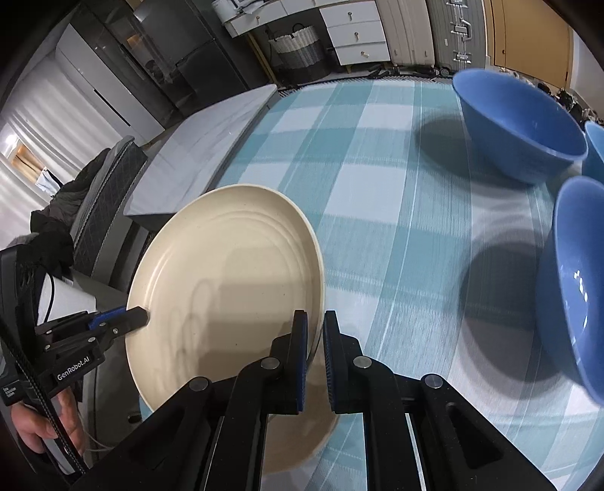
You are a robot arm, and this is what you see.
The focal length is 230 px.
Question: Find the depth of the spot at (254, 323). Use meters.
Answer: 0.155m.

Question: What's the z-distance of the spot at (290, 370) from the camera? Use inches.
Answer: 3.0in.

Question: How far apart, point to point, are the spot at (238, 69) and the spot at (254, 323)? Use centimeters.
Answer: 190.6cm.

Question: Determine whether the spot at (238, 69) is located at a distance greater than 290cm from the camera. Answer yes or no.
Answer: No.

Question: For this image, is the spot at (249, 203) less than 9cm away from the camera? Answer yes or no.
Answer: No.

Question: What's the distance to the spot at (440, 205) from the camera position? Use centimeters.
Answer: 19.5cm.

